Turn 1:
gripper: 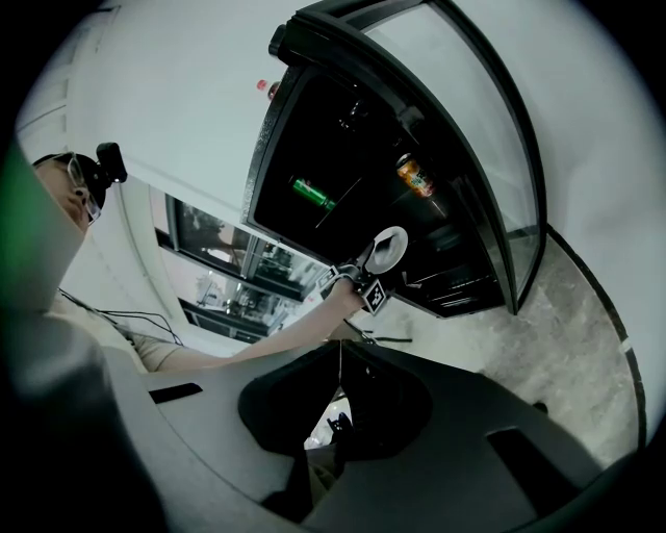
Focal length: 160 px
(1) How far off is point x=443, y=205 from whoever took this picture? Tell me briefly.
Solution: 36.3 cm from the camera.
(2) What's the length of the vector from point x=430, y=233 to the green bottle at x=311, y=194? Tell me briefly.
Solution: About 48.5 cm apart.
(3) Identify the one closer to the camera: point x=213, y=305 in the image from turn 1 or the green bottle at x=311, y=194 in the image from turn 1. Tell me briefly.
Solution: the green bottle at x=311, y=194 in the image from turn 1
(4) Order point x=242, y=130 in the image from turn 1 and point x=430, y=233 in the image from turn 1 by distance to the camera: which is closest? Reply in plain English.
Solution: Point x=242, y=130 in the image from turn 1, by the look of it.
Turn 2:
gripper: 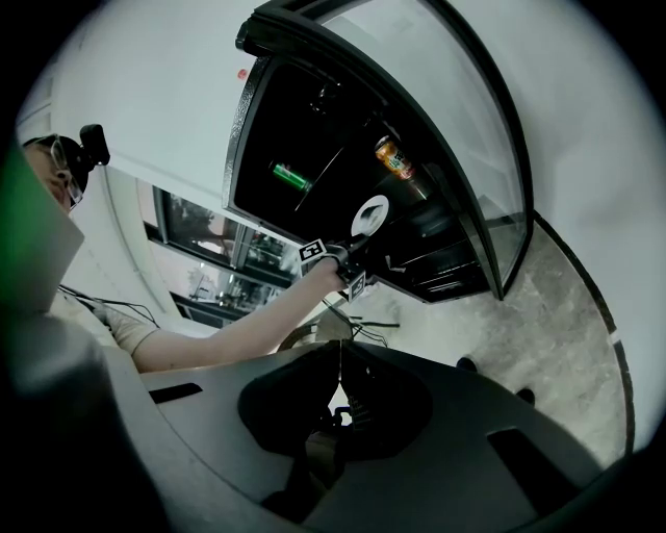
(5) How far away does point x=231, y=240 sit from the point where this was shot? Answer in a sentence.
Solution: That's 124.8 cm.
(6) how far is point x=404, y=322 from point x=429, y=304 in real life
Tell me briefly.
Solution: About 19.6 cm apart.
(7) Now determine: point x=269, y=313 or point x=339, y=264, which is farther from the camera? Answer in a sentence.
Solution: I'd go with point x=339, y=264.
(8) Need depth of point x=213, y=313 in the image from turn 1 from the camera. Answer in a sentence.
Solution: Its depth is about 227.0 cm.
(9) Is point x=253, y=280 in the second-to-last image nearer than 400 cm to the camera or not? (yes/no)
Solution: Yes
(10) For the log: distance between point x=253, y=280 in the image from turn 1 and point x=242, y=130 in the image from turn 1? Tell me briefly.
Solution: Somewhere around 142.6 cm.
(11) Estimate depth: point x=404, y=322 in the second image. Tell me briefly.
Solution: About 89.6 cm.
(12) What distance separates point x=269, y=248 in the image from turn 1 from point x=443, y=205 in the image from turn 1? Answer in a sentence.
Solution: It comes to 129.5 cm.
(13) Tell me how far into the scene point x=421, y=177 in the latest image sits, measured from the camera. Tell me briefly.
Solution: Roughly 34.6 cm.
